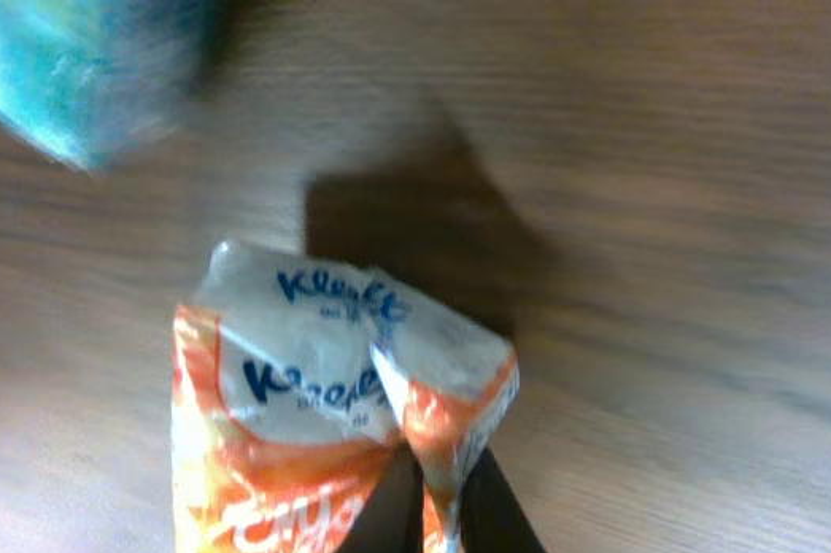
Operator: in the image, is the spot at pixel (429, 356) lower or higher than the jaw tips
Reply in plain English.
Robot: In the image, the spot at pixel (429, 356) appears higher than the jaw tips.
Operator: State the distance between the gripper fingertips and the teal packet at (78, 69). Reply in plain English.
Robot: From the end effector fingertips to the teal packet at (78, 69) it is 8.1 centimeters.
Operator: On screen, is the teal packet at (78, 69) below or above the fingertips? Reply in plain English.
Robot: In the photo, the teal packet at (78, 69) is above the fingertips.
